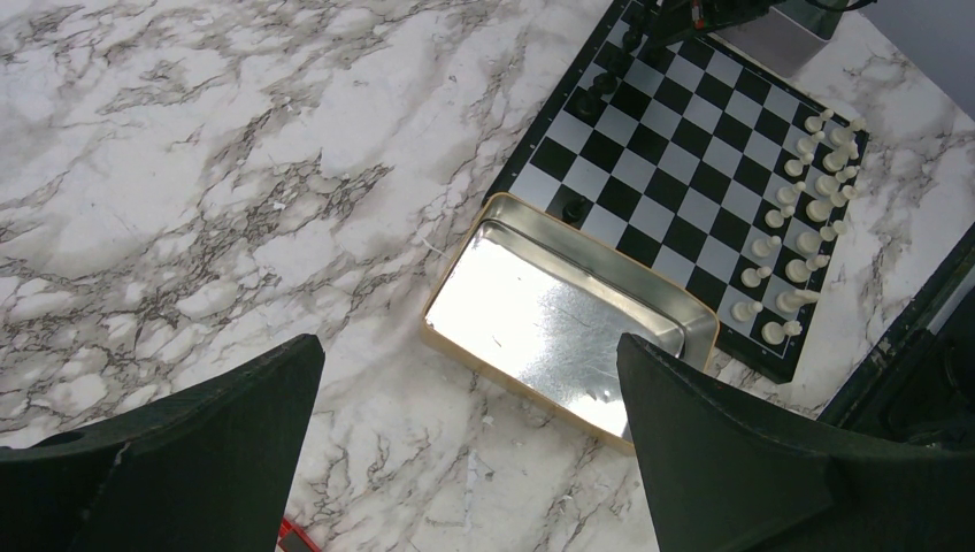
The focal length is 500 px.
By how much should the gripper move forward to bring its tips level with the gold tin seen at (553, 323)?
A) 1.264 m
B) 0.140 m
C) 0.292 m
D) 0.607 m
B)
Do you need to move left to be aligned with the gold tin seen at (553, 323)?
A) Yes
B) No
B)
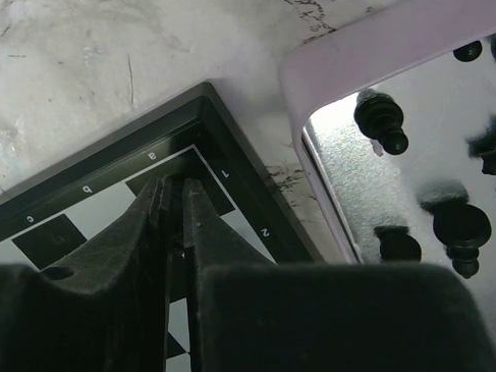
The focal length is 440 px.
By how much should the gripper move forward to bring its tips level with the board seen at (95, 198)?
0.012 m.
Do you need to move left to be aligned with the board seen at (95, 198)?
A) No
B) Yes
B)
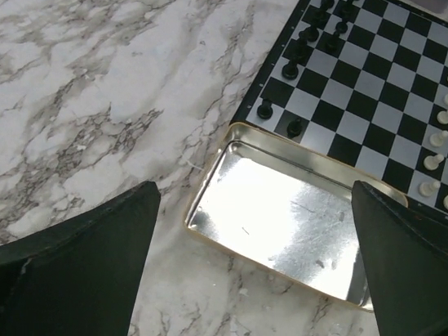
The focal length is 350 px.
By how much should the gripper move forward to bring its tips level with the board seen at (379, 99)?
A) 0.228 m
B) 0.468 m
C) 0.111 m
D) 0.959 m
A)
Do you need to move left to be aligned with the board?
A) No
B) Yes
A)
